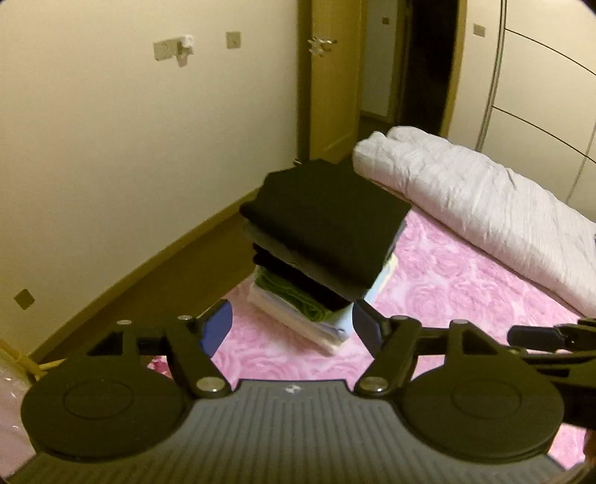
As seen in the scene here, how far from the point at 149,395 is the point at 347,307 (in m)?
0.451

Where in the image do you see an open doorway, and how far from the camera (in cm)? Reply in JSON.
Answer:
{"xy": [428, 63], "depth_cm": 217.3}

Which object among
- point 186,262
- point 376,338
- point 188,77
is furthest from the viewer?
point 186,262

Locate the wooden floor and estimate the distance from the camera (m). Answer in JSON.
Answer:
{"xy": [149, 290], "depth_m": 1.249}

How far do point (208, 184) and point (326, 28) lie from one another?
1.125 m

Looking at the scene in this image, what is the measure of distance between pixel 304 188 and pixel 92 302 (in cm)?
119.6

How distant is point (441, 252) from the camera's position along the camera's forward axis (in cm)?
72.7

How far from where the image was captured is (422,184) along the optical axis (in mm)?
796

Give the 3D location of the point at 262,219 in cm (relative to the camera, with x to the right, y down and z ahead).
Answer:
(-5.1, -2.9, 42.7)

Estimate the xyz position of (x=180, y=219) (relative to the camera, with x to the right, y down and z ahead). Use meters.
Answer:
(-0.586, -0.095, 1.323)

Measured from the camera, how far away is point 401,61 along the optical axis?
7.678 ft

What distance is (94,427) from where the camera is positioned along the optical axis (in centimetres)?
3.6

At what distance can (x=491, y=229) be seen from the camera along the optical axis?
2.231ft

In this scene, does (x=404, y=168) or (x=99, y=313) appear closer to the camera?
(x=404, y=168)

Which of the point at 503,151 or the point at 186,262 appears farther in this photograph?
the point at 503,151

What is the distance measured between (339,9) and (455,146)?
3.676ft

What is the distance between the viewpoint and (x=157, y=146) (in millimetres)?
1027

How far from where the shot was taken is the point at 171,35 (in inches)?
31.36

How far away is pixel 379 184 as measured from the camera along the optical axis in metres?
0.935
